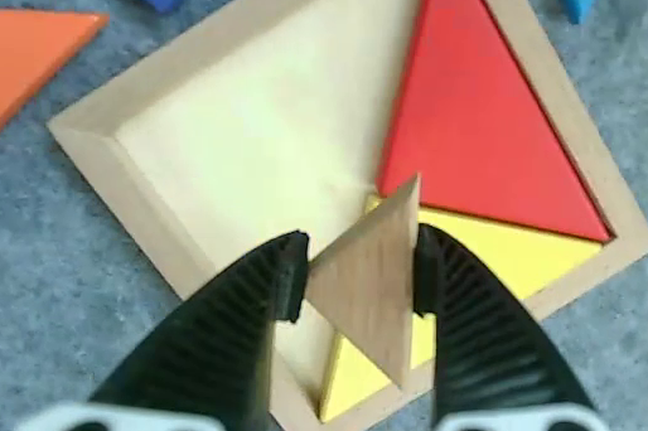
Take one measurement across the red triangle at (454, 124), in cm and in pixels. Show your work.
Physical size ≈ 4.5 cm
Endpoints: (378, 167), (527, 85)
Size in pixels = √((527 − 378)² + (167 − 85)²) = 170 px
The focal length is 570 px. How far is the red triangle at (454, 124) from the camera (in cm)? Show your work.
Distance from the camera = focal length × physical size / size in pixels = 570 × 4.5 / 170 = 15.1 cm
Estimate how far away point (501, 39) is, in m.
0.15
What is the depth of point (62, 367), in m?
0.16
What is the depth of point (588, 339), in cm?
17.8
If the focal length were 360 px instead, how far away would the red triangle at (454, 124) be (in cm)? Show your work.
Distance from the camera = focal length × physical size / size in pixels = 360 × 4.5 / 170 = 9.5 cm
